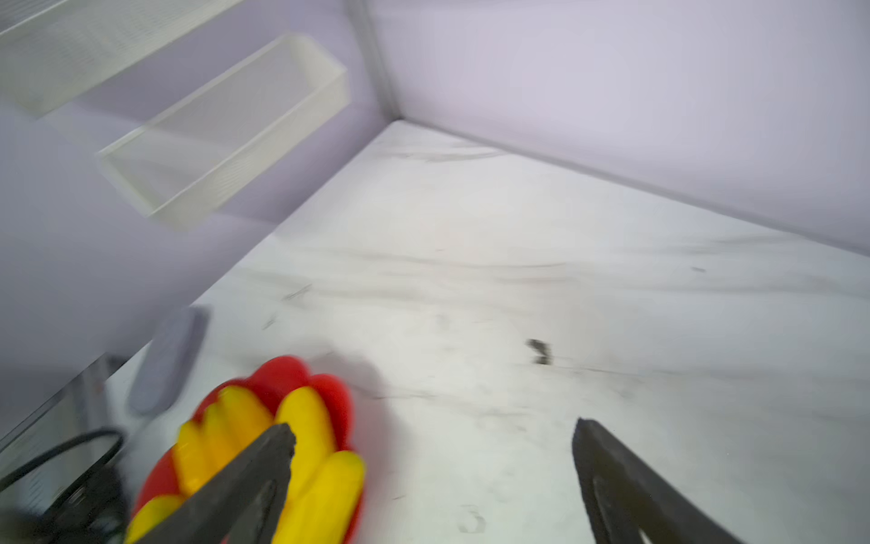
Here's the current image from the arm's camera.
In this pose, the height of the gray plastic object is 33 mm.
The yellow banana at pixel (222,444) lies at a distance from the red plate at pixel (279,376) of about 80 mm.
